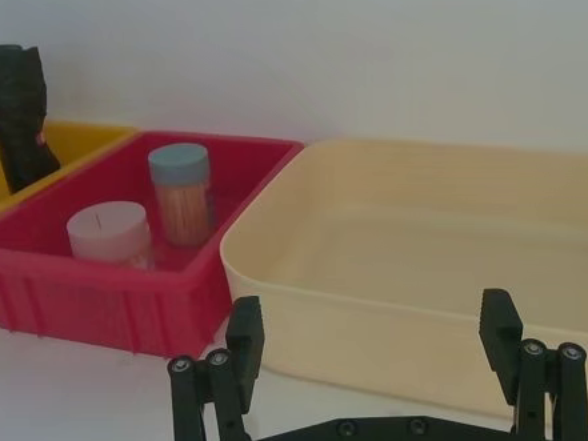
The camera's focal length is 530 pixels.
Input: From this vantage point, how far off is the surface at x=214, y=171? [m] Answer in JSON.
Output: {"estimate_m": 0.544}
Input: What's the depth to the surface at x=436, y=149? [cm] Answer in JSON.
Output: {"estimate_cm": 47.2}
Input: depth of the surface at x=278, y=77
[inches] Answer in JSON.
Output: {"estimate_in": 20.1}
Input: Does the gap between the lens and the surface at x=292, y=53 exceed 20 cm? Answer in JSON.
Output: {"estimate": true}
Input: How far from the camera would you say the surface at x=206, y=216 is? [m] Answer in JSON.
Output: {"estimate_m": 0.471}
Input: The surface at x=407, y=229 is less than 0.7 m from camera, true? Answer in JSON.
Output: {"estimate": true}
